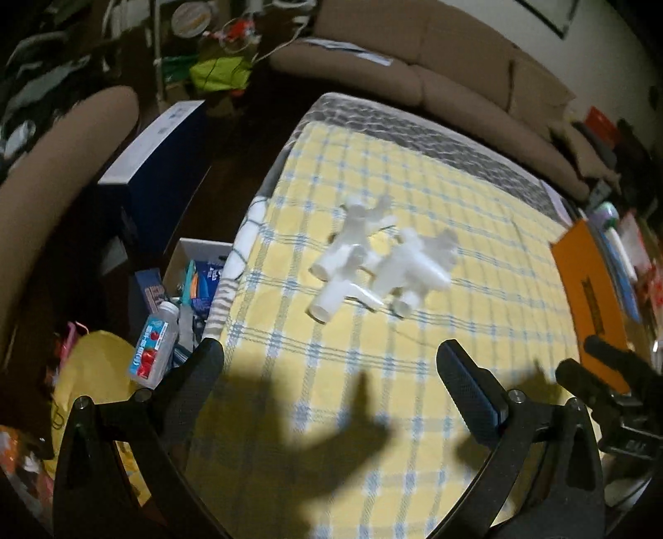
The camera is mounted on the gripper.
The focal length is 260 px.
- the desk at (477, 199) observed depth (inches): 13.2
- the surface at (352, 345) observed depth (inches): 7.3
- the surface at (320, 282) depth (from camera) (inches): 8.1
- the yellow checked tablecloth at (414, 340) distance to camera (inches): 7.7
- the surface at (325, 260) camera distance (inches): 8.0
